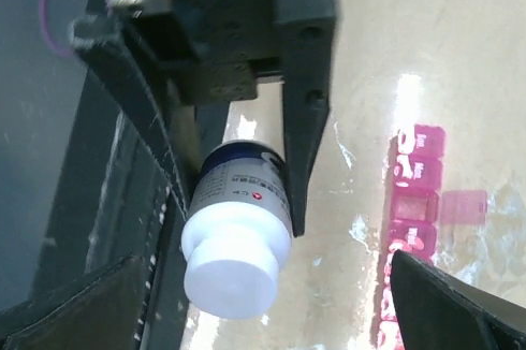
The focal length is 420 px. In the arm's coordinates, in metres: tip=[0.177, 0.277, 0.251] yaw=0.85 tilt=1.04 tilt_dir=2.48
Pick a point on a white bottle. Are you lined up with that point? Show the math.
White bottle: pixel (236, 235)
Spot straight below the gripper: (273, 263)
Error right in the picture ≈ -0.016 m
Error up in the picture ≈ 0.012 m
Picture right, in the arm's axes = (cos(yaw), sin(yaw)) = (cos(0.85), sin(0.85)) = (0.660, 0.751)
Picture up, in the arm's axes = (-sin(yaw), cos(yaw)) = (-0.751, 0.660)
Move = error right * picture right + error up * picture up = -0.016 * (0.660, 0.751) + 0.012 * (-0.751, 0.660) = (-0.020, -0.004) m
Target = tip + move = (0.177, 0.277) + (-0.020, -0.004) = (0.157, 0.273) m
Length of the move = sqrt((-0.020)^2 + (-0.004)^2) = 0.02040 m
Lined up (within 0.02 m)? 0.02040 >= 0.02, so no
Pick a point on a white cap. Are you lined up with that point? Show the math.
White cap: pixel (232, 273)
Spot straight below the gripper: (273, 263)
Error right in the picture ≈ -0.017 m
Error up in the picture ≈ -0.004 m
Picture right, in the arm's axes = (cos(yaw), sin(yaw)) = (cos(0.85), sin(0.85)) = (0.660, 0.751)
Picture up, in the arm's axes = (-sin(yaw), cos(yaw)) = (-0.751, 0.660)
Move = error right * picture right + error up * picture up = -0.017 * (0.660, 0.751) + (-0.004) * (-0.751, 0.660) = (-0.008, -0.015) m
Target = tip + move = (0.177, 0.277) + (-0.008, -0.015) = (0.169, 0.262) m
Length of the move = sqrt((-0.008)^2 + (-0.015)^2) = 0.017 m
Lined up (within 0.02 m)? 0.017 < 0.02, so yes
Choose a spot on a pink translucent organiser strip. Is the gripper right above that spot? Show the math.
Pink translucent organiser strip: pixel (415, 176)
Spot straight below the gripper: (273, 263)
Error right in the picture ≈ 0.105 m
Error up in the picture ≈ 0.080 m
Picture right, in the arm's axes = (cos(yaw), sin(yaw)) = (cos(0.85), sin(0.85)) = (0.660, 0.751)
Picture up, in the arm's axes = (-sin(yaw), cos(yaw)) = (-0.751, 0.660)
Move = error right * picture right + error up * picture up = 0.105 * (0.660, 0.751) + 0.080 * (-0.751, 0.660) = (0.009, 0.132) m
Target = tip + move = (0.177, 0.277) + (0.009, 0.132) = (0.186, 0.409) m
Length of the move = sqrt(0.009^2 + 0.132^2) = 0.132 m
Lined up (within 0.02 m)? 0.132 >= 0.02, so no
